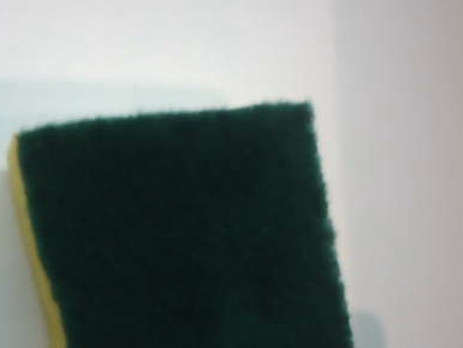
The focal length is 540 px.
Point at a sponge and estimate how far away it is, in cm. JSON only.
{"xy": [177, 230], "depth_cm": 11.5}
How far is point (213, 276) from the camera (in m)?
0.117
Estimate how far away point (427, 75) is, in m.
0.188
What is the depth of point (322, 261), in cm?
12.8
